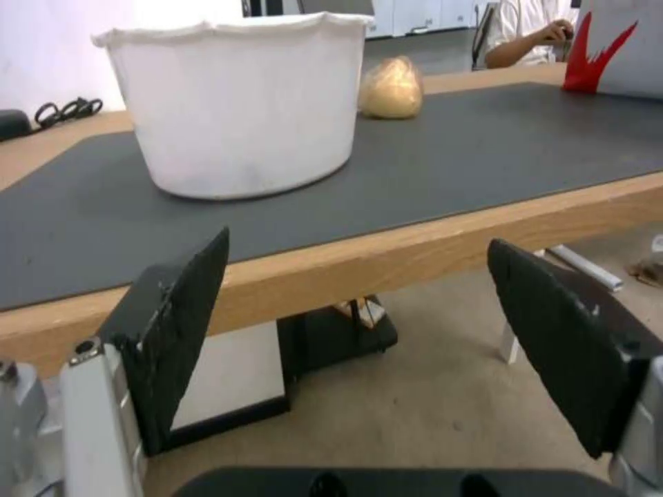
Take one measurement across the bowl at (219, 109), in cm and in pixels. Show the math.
Real size: about 18.5 cm
Endpoints: (132, 117), (357, 98)
Size in pixels = sqrt((357 - 132)^2 + (117 - 98)^2) = 226 px
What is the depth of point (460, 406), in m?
1.108
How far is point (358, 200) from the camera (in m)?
0.273
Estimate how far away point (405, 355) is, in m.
1.282
